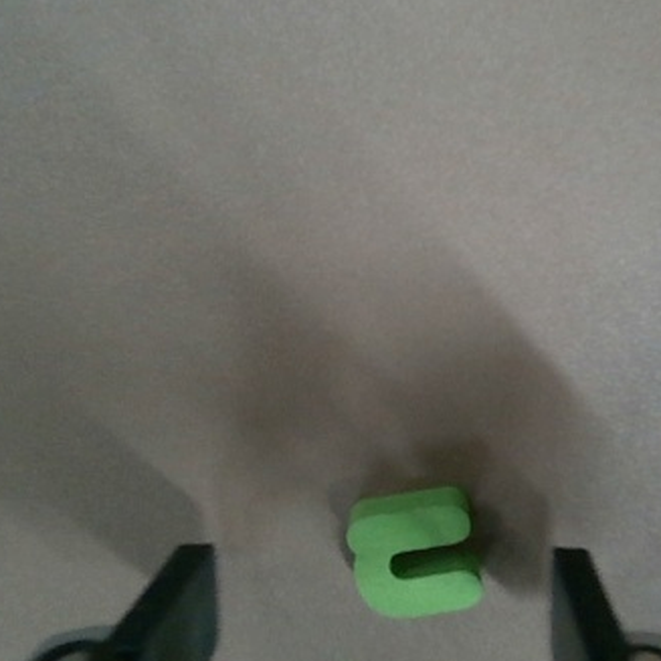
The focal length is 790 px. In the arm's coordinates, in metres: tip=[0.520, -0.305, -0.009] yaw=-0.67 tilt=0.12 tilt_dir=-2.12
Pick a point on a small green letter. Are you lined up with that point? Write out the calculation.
Small green letter: pixel (413, 552)
Going straight down, the gripper lands at: (381, 608)
Error right in the picture ≈ 0.007 m
Error up in the picture ≈ 0.014 m
Picture right, in the arm's axes = (cos(yaw), sin(yaw)) = (cos(-0.67), sin(-0.67)) = (0.784, -0.621)
Picture up, in the arm's axes = (-sin(yaw), cos(yaw)) = (0.621, 0.784)
Move = error right × picture right + error up × picture up = 0.007 × (0.784, -0.621) + 0.014 × (0.621, 0.784) = (0.014, 0.007) m
Target = tip + move = (0.520, -0.305) + (0.014, 0.007) = (0.534, -0.298) m
Length of the move = √(0.014² + 0.007²) = 0.016 m
Lined up (within 0.02 m)? 0.016 < 0.02, so yes
